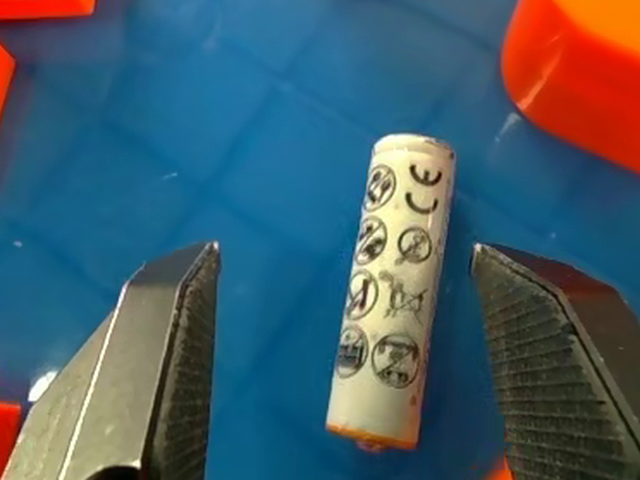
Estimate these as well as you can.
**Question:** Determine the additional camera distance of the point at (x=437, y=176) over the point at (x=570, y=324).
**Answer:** Around 1.4in deeper.

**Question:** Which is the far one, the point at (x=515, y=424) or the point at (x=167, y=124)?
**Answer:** The point at (x=167, y=124) is more distant.

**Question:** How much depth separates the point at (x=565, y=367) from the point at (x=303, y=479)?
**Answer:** Roughly 1.4in.

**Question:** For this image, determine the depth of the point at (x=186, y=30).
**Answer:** Looks like 5.4in.

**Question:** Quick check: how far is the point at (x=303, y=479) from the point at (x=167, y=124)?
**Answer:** ~2.8in

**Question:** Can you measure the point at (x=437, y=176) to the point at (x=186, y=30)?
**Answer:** Roughly 2.4in in a straight line.

